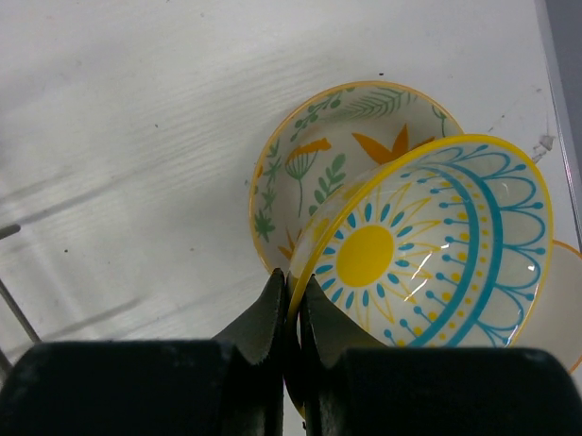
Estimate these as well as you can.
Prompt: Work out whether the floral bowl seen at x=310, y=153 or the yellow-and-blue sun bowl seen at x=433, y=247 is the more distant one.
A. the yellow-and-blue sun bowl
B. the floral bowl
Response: B

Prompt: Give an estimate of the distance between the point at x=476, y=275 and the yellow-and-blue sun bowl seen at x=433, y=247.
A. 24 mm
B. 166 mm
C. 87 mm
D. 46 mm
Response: A

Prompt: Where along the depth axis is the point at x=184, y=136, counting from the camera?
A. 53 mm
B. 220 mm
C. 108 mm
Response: B

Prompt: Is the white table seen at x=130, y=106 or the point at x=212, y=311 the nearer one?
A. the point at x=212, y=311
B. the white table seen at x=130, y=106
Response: B

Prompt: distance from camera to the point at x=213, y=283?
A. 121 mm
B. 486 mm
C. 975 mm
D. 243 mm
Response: D

